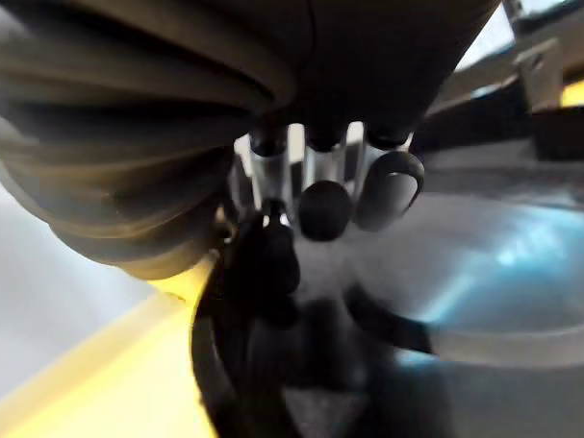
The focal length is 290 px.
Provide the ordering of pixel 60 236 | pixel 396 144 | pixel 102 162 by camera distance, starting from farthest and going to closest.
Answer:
pixel 396 144 > pixel 60 236 > pixel 102 162

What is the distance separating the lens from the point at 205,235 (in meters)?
0.08

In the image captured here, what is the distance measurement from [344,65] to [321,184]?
0.04 m

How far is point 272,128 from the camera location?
0.292ft

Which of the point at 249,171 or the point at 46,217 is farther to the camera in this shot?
the point at 249,171

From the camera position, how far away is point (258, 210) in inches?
4.42

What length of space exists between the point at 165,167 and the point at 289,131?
4.7cm

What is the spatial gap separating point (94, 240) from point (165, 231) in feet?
0.05

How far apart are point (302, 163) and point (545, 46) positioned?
0.19 meters

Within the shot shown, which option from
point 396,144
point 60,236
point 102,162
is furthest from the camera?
point 396,144

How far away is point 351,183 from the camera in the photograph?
0.366 ft

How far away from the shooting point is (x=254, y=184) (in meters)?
0.11

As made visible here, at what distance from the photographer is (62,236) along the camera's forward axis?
0.07 meters

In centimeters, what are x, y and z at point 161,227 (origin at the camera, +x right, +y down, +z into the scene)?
(-3.2, 0.2, 7.0)

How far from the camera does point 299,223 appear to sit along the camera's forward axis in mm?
117

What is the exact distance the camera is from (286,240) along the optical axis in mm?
118

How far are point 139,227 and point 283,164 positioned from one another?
0.181 ft

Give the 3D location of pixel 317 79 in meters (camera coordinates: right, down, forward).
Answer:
(0.006, -0.033, 0.071)

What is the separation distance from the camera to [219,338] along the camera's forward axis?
0.09 meters

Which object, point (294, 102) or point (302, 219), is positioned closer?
point (294, 102)

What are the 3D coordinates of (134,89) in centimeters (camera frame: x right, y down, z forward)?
(-2.6, -2.1, 4.7)

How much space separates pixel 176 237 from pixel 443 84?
7.9 centimetres

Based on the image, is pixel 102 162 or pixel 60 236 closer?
pixel 102 162
